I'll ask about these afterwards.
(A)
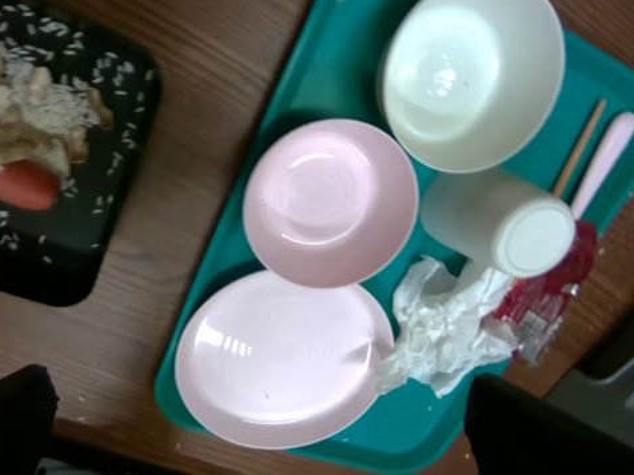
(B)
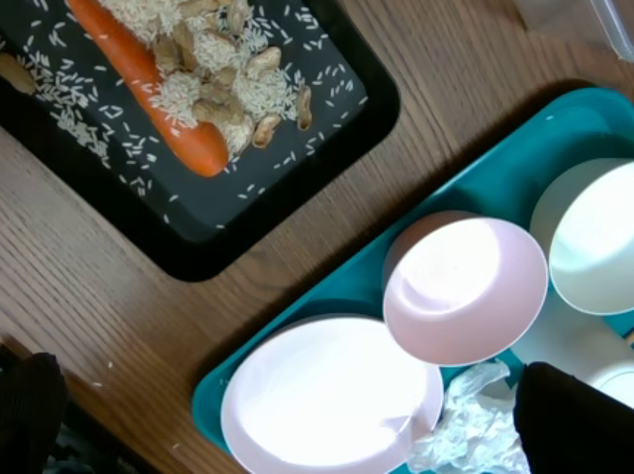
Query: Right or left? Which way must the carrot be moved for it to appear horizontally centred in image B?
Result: right
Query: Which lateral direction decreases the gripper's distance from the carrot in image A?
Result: left
